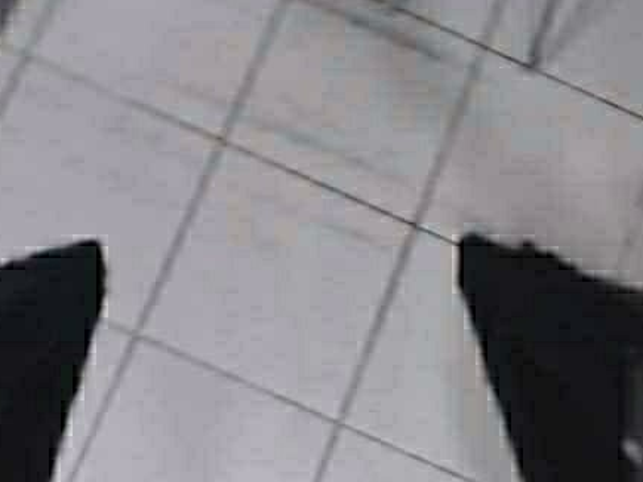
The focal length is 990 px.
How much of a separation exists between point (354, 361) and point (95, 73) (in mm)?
503

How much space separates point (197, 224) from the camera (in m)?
1.268

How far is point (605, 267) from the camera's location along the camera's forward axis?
1.343 meters

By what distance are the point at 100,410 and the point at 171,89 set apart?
42.1 centimetres

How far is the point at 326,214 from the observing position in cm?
129.4

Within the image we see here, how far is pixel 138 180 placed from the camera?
1265mm

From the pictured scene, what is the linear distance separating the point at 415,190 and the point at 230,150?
9.90 inches

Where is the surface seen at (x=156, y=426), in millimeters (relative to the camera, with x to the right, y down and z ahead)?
(-205, 230, 1224)

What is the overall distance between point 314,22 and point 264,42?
0.244 ft

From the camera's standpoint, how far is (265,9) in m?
1.320

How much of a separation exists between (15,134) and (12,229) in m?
0.123

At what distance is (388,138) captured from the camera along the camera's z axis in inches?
51.99

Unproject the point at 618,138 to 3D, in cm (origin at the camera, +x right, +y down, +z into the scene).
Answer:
(41.0, -14.1, 136.8)

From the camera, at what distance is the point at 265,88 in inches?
51.40

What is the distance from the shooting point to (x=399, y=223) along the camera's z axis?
1307 millimetres

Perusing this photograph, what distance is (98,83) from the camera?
4.179 ft

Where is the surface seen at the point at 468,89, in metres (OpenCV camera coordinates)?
(0.201, -0.207, 1.347)

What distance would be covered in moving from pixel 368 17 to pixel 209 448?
609mm
